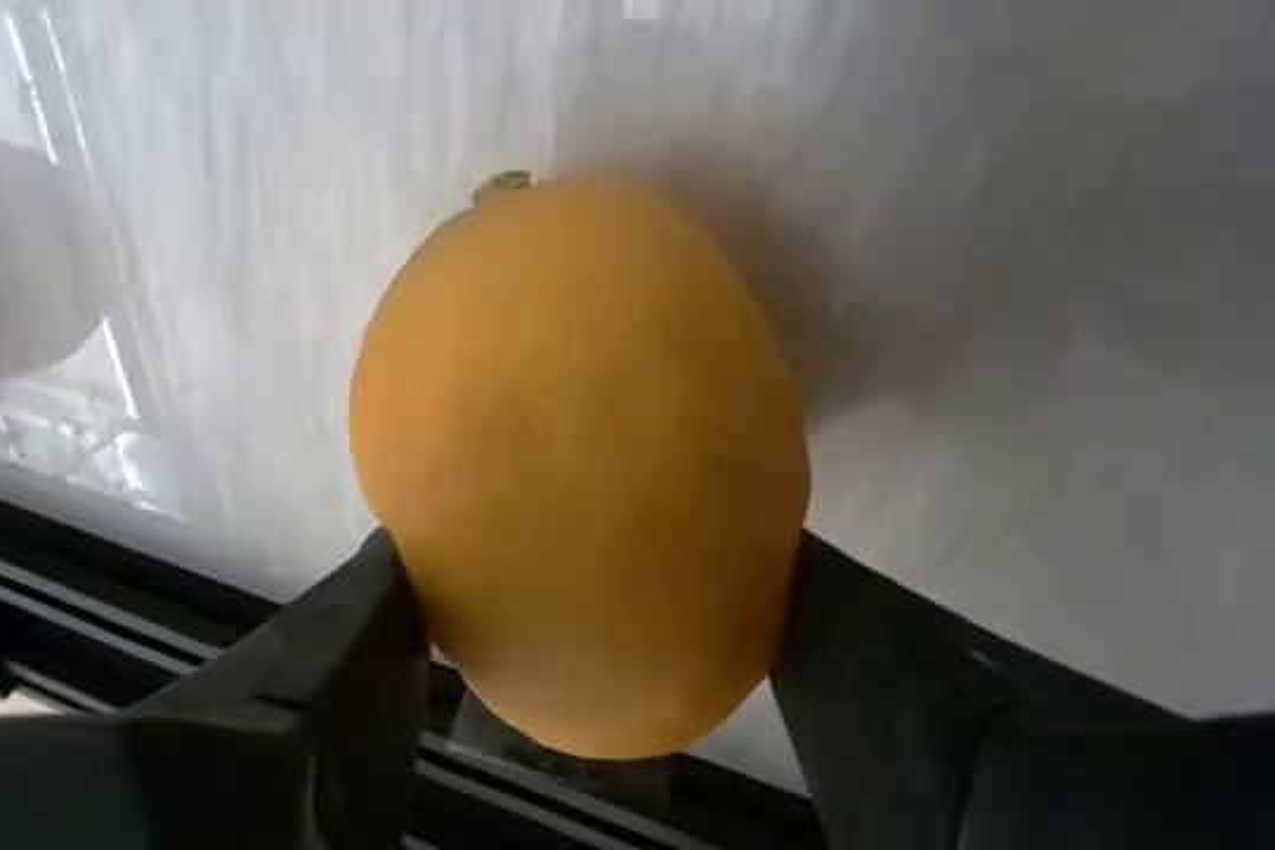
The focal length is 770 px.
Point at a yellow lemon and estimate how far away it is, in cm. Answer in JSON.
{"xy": [577, 461], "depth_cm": 7.8}
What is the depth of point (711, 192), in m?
0.117
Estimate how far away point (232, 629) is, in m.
0.218
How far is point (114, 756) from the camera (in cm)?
3.7
